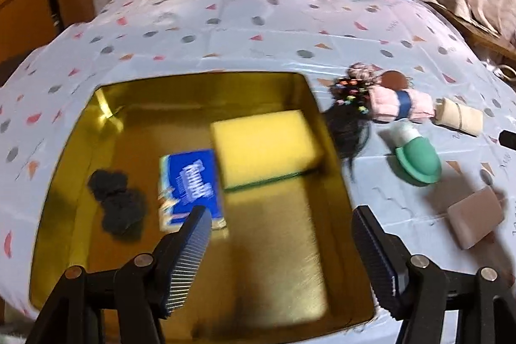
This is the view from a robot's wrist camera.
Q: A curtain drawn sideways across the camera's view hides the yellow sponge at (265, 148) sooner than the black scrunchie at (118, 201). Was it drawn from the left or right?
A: right
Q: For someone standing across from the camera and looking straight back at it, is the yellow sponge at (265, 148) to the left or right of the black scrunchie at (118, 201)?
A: left
